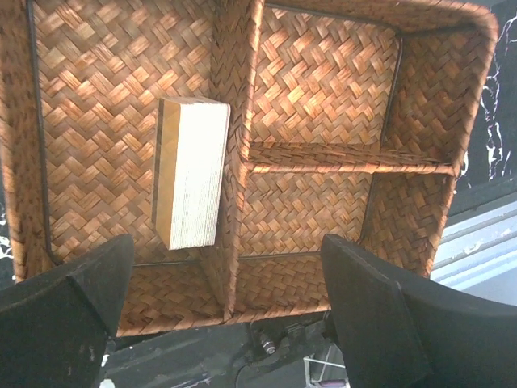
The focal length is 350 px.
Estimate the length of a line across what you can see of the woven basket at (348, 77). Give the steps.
Physical span: about 26.5 cm
Edges: (2, 167), (460, 167)
Span in the image = 460 - 2 = 458 px
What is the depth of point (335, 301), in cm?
12.9
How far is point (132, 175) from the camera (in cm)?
24.4
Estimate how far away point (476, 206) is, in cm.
36.8
